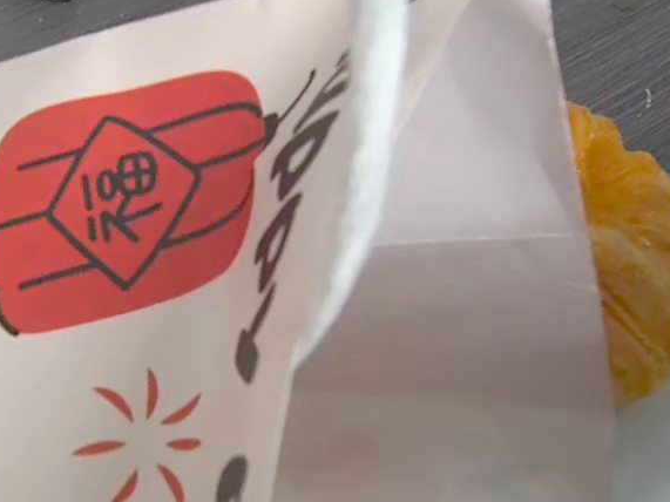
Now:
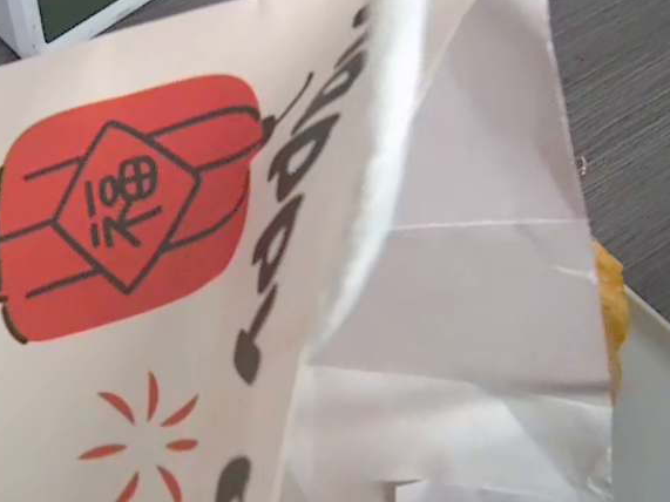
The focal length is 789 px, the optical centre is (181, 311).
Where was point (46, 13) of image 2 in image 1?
out of view
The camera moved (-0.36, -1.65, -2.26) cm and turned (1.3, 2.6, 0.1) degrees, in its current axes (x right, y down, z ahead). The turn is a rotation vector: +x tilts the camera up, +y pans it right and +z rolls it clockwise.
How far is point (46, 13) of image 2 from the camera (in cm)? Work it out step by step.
Match in image 1: out of view, so can't triangulate
Estimated depth ≈ 42.0 cm
